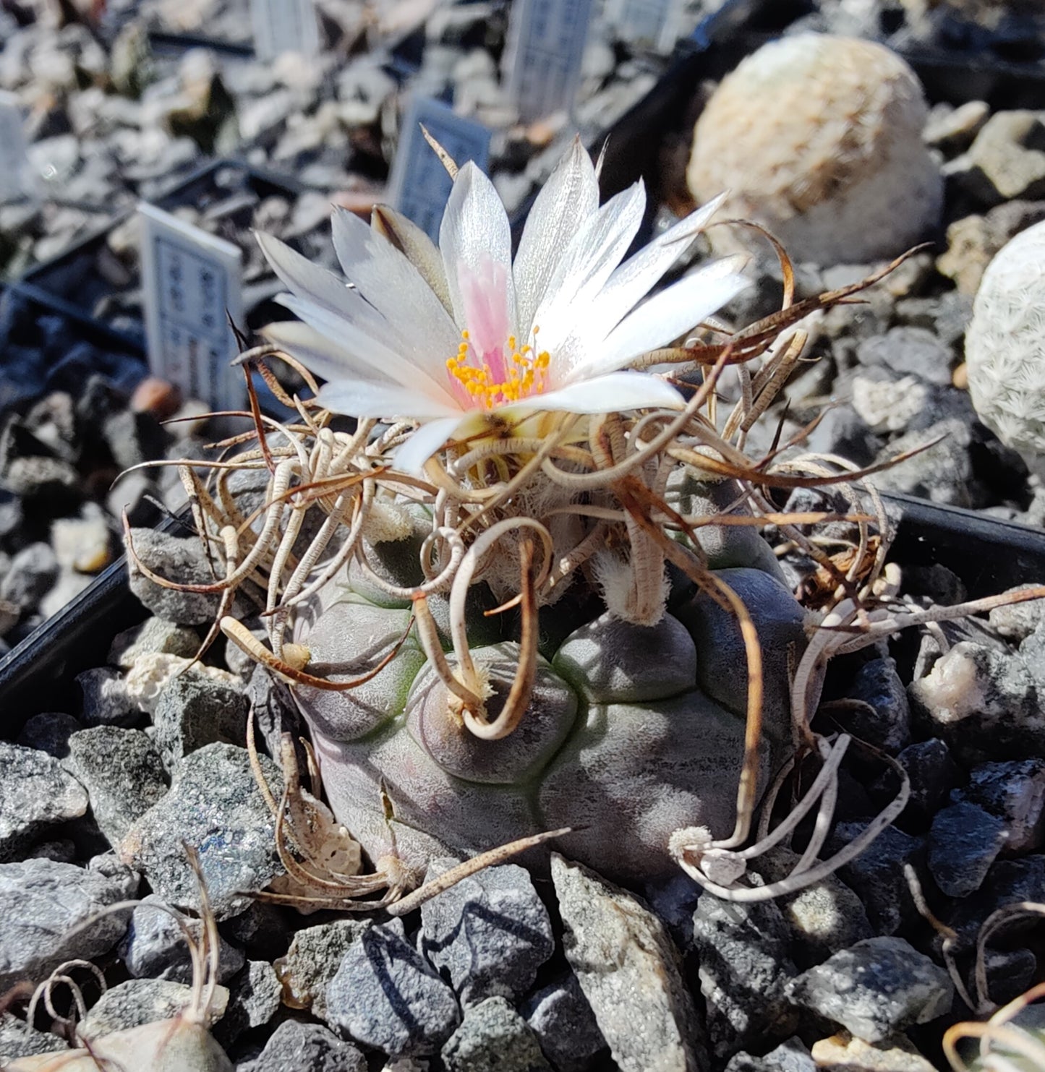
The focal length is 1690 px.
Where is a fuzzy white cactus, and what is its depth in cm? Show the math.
Position in the image: (822, 149)
Edges: (712, 95), (940, 207)
Size in pixels = √((940 - 712)² + (207 - 95)²) = 254 px
True size ≈ 3.3 cm
Depth = focal length · true size / size in pixels = 1690 · 3.3 / 254 = 22.0 cm
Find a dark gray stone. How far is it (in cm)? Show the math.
Position in the image: (210, 828)
Edges: (177, 905), (246, 750)
Size in pixels = √((246 - 177)² + (905 - 750)²) = 170 px
True size ≈ 1.3 cm
Depth = focal length · true size / size in pixels = 1690 · 1.3 / 170 = 12.9 cm
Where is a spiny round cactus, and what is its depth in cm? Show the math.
Position in the image: (577, 726)
Edges: (315, 743), (787, 679)
Size in pixels = √((787 - 315)² + (743 - 679)²) = 476 px
True size ≈ 3.4 cm
Depth = focal length · true size / size in pixels = 1690 · 3.4 / 476 = 12.1 cm
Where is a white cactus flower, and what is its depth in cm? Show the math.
Position in the image: (495, 309)
Edges: (272, 339), (739, 275)
Size in pixels = √((739 - 272)² + (339 - 275)²) = 471 px
True size ≈ 3.3 cm
Depth = focal length · true size / size in pixels = 1690 · 3.3 / 471 = 11.8 cm
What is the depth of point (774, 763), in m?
0.124
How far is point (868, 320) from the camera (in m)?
0.216
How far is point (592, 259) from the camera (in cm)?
12.0
